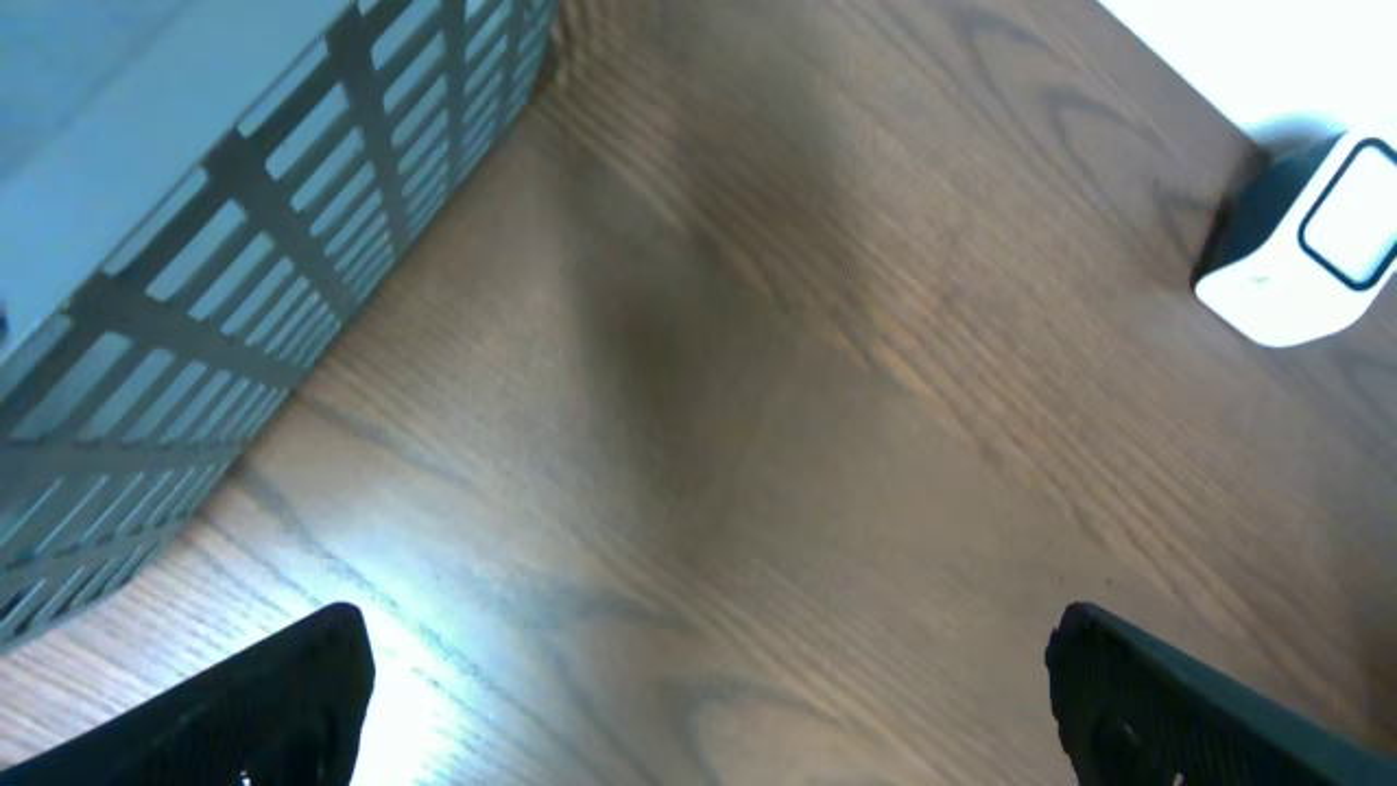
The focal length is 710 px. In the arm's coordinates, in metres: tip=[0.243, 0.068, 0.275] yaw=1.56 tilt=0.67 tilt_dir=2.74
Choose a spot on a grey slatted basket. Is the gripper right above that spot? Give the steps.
Grey slatted basket: pixel (153, 374)
Spot straight below the gripper: (540, 539)
Error right in the image ≈ -0.115 m
Error up in the image ≈ 0.052 m
Image right, in the arm's axes = (cos(yaw), sin(yaw)) = (cos(1.56), sin(1.56)) = (0.011, 1.000)
Image up, in the arm's axes = (-sin(yaw), cos(yaw)) = (-1.000, 0.011)
Move = error right × image right + error up × image up = -0.115 × (0.011, 1.000) + 0.052 × (-1.000, 0.011) = (-0.053, -0.114) m
Goal = tip + move = (0.243, 0.068) + (-0.053, -0.114) = (0.190, -0.046) m
Length of the move = √((-0.053)² + (-0.114)²) = 0.126 m
Lined up (within 0.02 m)? 0.126 ≥ 0.02, so no
